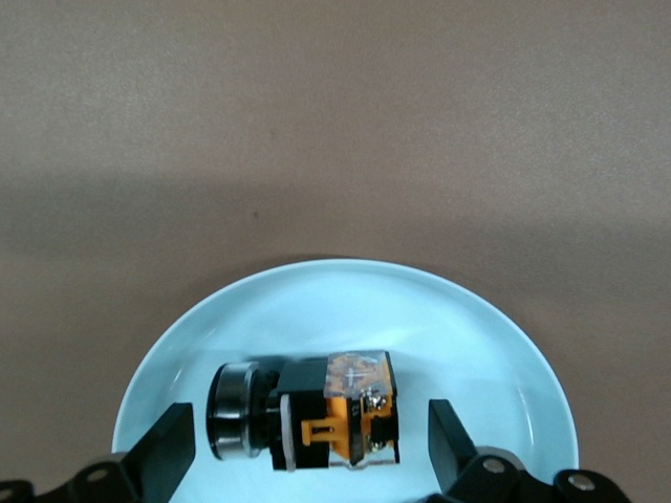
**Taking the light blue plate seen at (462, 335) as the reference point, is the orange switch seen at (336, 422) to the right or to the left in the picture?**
Left

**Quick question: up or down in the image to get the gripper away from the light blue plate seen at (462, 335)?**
Down

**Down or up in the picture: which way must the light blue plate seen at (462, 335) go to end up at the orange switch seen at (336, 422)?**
Down

